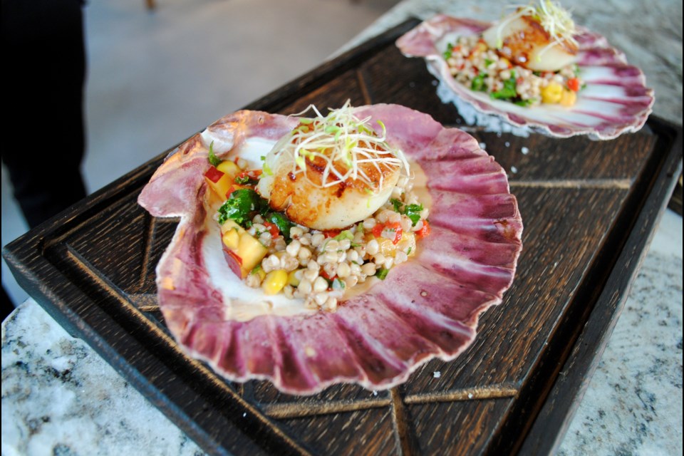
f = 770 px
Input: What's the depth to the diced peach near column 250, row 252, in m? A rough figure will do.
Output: About 0.24 meters
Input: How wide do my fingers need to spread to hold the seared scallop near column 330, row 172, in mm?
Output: About 49 millimeters
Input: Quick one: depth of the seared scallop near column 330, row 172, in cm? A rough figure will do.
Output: About 25 centimeters
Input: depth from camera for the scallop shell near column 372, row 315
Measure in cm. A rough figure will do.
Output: About 24 centimeters
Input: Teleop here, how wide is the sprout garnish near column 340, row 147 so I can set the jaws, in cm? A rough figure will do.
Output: About 4 centimeters
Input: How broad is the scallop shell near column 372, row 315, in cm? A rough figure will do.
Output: About 11 centimeters
